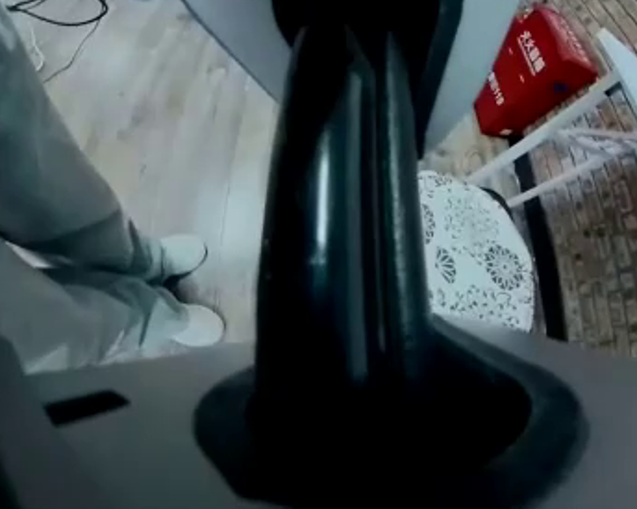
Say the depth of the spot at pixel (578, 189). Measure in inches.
Seen from the camera, the spot at pixel (578, 189) lies at a depth of 29in.
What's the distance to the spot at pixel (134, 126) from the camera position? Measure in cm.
Along the camera's viewing axis, the spot at pixel (134, 126) is 79cm out.
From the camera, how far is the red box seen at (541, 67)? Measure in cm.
The estimated depth of the red box seen at (541, 67) from the camera is 63cm.
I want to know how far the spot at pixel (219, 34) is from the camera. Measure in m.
In this image, the depth of the spot at pixel (219, 34) is roughly 0.07m.
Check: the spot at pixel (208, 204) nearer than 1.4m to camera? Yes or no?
Yes
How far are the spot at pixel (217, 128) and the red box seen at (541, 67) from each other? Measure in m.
The vector from the spot at pixel (217, 128) to the red box seen at (541, 67) has a length of 1.16m.
